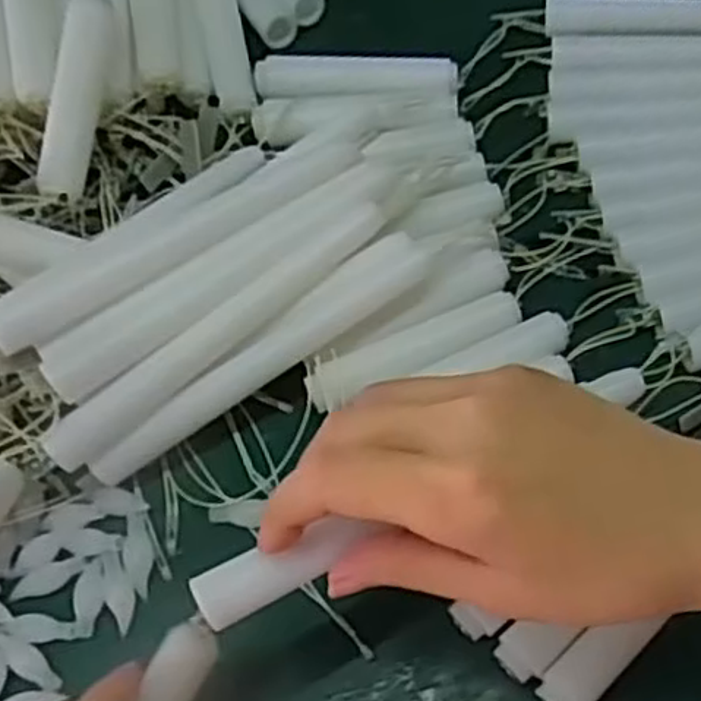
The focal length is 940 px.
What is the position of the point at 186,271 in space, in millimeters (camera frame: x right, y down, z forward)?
(-59, -26, 376)

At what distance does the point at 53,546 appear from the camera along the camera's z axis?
37.6 centimetres

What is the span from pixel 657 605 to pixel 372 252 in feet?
0.607

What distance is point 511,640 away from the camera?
12.31 inches

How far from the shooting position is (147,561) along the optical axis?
366mm

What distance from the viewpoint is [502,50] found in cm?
44.2

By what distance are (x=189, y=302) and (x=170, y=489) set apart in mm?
74

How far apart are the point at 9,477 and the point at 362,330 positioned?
14.3 cm

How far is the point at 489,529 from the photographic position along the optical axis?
223 mm

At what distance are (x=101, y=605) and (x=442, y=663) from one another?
131 millimetres

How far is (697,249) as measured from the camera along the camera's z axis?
409mm

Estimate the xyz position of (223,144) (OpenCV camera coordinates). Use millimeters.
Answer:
(-52, -85, 443)

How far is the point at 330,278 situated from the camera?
0.368 metres

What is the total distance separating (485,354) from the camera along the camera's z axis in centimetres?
36.7

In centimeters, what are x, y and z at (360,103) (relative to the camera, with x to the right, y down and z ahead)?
(0.8, -10.0, 42.0)

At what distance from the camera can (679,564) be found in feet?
0.732

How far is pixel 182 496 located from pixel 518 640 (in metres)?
0.146
